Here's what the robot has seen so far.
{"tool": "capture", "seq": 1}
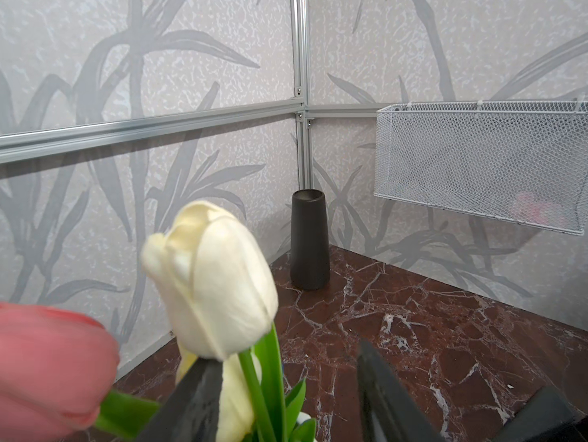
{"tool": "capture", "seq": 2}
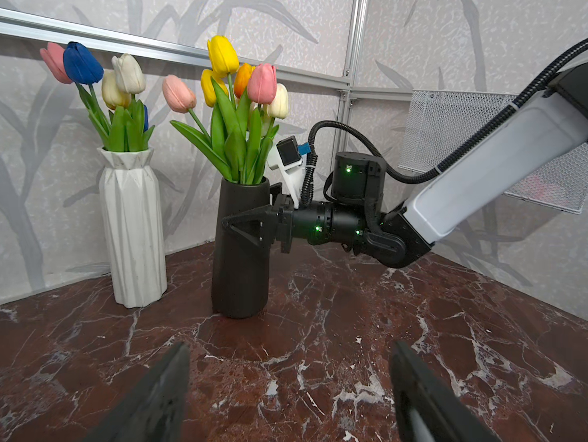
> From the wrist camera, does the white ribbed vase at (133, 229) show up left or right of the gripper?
left
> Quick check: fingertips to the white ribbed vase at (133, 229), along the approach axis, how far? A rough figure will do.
~29 centimeters
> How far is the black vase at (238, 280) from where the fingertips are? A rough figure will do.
~34 centimeters
